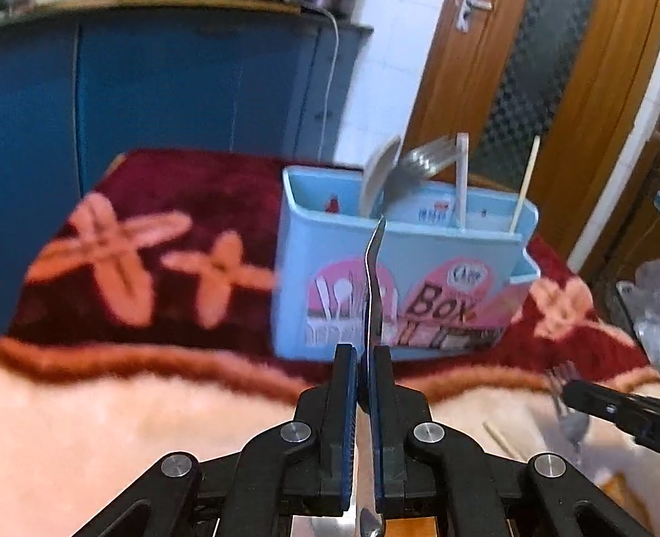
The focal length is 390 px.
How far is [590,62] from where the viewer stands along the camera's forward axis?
1.044 meters

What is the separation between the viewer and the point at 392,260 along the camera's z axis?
212mm

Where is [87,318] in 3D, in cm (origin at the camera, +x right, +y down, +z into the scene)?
(-17.4, 3.6, 23.5)

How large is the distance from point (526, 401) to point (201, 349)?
234mm

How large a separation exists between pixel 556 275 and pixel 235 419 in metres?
0.385

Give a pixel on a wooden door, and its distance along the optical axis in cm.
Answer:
(550, 34), 105.2 cm

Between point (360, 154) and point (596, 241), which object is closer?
point (596, 241)

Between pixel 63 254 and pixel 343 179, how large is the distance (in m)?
0.239

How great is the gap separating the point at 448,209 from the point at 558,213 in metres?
1.420

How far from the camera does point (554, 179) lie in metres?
1.333

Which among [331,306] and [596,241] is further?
[596,241]

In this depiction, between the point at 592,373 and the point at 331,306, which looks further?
the point at 592,373

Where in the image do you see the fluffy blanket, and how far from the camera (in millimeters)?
(125, 409), 190 millimeters

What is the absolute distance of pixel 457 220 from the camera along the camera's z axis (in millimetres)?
270

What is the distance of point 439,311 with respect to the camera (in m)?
0.245

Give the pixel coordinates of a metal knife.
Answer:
(373, 278)

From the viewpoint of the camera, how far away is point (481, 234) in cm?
21.4

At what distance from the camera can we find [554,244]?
145.8 cm

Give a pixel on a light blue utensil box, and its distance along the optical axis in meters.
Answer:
(406, 291), 0.228 meters

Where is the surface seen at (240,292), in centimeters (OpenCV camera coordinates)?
(-6.8, 1.9, 29.0)

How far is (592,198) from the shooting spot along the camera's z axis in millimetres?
1292
